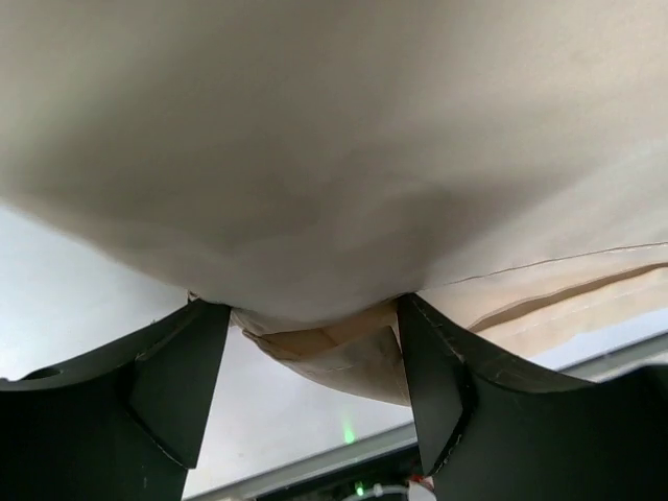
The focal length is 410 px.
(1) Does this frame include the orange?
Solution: No.
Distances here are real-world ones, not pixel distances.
(2) How much is the distance from the spot at pixel column 297, row 353 to the spot at pixel column 276, row 375?
Solution: 6.2 cm.
(3) Is there a beige cloth in this image?
Solution: Yes.
